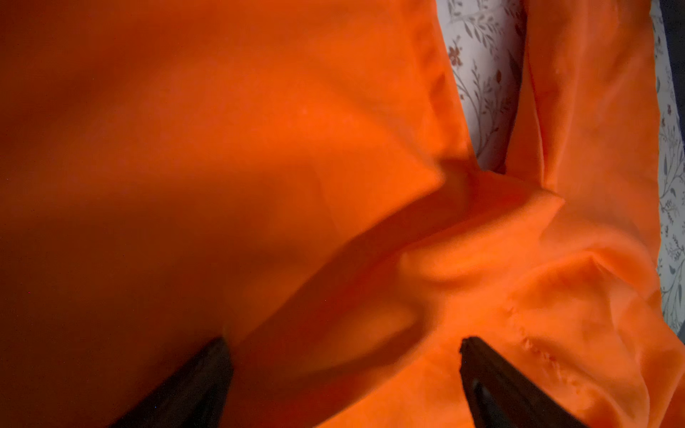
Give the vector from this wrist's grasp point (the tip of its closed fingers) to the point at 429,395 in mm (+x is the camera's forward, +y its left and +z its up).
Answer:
(26, -44, -36)

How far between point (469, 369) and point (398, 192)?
74 millimetres

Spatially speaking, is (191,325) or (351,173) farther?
(351,173)

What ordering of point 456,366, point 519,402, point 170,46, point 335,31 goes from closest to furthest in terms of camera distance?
1. point 519,402
2. point 170,46
3. point 335,31
4. point 456,366

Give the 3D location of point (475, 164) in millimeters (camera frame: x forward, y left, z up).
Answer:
(143, -80, 27)

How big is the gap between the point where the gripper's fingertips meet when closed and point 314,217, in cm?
5.1

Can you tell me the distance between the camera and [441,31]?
0.13 metres

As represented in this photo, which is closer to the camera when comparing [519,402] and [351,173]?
[519,402]

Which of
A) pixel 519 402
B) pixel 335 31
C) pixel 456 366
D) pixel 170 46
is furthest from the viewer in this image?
pixel 456 366

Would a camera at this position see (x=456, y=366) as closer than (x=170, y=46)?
No

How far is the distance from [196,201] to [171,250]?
1.8 cm

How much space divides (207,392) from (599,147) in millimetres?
284

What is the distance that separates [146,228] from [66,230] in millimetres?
21

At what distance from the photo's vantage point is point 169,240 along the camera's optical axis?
0.282 feet

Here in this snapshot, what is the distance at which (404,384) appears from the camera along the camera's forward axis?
119 mm

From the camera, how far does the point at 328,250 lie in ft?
0.35

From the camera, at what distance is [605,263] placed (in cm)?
16.5

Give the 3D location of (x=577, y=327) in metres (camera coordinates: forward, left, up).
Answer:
(0.152, -0.150, -0.069)

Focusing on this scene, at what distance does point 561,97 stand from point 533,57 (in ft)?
0.11

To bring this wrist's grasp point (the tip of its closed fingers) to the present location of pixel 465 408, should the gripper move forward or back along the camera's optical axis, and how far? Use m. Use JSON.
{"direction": "forward", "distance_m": 0.028}

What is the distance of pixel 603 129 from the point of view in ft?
0.62

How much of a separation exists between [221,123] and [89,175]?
4.3cm

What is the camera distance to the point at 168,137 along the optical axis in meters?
0.08

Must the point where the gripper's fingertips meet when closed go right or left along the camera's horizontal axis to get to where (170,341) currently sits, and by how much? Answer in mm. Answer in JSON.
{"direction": "left", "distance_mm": 61}

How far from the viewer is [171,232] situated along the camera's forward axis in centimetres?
8.6

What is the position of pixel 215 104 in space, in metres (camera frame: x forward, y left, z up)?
(0.089, 0.047, 0.038)

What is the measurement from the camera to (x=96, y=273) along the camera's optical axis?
7.8 cm
